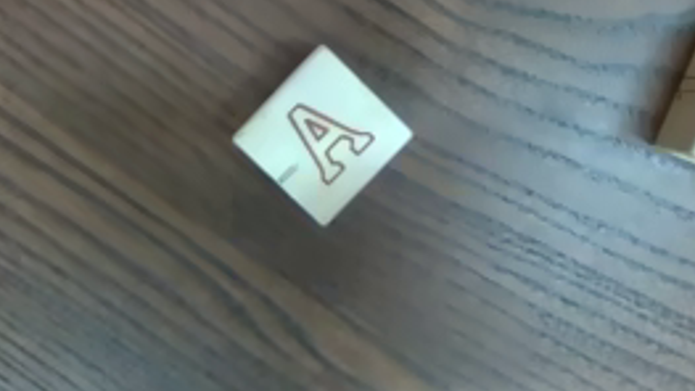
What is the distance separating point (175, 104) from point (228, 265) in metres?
0.045

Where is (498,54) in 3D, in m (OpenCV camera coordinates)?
(0.039, -0.036, 0.224)

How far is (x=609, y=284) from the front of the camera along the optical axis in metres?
0.230

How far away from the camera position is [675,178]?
22.7 centimetres

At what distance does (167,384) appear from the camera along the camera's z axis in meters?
0.236

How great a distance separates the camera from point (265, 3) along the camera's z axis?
0.733ft

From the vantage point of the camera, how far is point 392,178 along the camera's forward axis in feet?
0.748

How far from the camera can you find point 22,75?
0.744 ft

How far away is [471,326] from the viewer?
9.14 inches

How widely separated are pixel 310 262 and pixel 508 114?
0.214 feet

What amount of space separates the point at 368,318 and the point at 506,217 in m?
0.046

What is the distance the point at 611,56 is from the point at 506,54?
27mm

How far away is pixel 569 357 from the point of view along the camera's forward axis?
0.763ft

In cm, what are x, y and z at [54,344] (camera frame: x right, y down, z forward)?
(-8.0, 4.1, 23.5)

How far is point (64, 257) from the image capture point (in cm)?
23.2

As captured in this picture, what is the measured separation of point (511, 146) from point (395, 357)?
6.5cm

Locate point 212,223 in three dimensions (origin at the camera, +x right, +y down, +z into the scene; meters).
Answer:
(-0.036, 0.008, 0.230)

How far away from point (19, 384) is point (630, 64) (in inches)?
7.32
